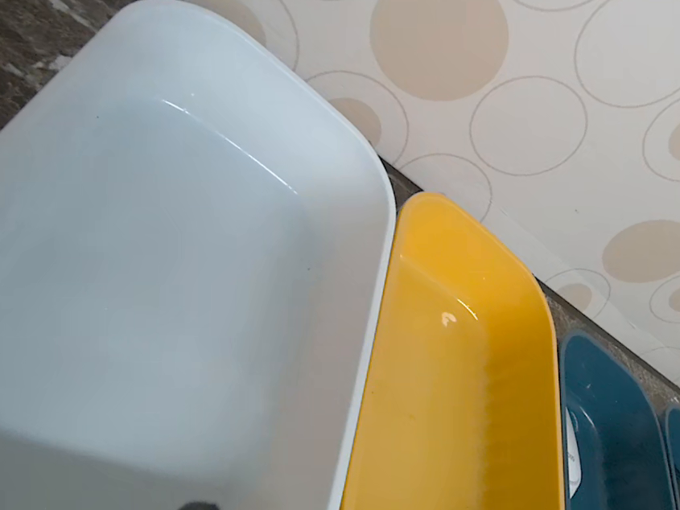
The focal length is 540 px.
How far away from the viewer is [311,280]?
0.351m

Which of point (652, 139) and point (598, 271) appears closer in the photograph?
point (652, 139)

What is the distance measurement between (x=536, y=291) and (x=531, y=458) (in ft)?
0.386

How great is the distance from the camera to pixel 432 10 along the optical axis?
1.265 feet

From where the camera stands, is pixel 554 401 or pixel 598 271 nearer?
pixel 554 401

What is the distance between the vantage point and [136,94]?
1.061 ft

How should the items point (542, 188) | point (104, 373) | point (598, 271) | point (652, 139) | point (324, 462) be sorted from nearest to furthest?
point (324, 462) → point (104, 373) → point (652, 139) → point (542, 188) → point (598, 271)

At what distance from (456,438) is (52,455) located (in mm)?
233

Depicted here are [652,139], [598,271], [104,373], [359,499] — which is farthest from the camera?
[598,271]

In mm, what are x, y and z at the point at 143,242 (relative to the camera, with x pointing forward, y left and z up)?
(306, 92, 7)

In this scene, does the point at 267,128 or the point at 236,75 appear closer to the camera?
the point at 236,75

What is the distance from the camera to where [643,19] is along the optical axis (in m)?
0.351

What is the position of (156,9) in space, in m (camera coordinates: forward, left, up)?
(0.284, 0.082, 0.110)

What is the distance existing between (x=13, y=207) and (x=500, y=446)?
30.7 cm

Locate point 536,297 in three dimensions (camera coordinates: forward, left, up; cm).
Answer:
(40.4, -15.5, -3.2)

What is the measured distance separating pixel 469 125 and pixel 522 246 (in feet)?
0.556

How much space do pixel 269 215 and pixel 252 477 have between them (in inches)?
5.60

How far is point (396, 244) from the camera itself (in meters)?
0.321

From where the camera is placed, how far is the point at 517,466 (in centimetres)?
35.7

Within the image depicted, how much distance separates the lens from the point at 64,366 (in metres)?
0.266

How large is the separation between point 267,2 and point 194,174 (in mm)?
149

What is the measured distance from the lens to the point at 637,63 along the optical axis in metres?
0.377

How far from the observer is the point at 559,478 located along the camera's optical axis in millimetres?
329
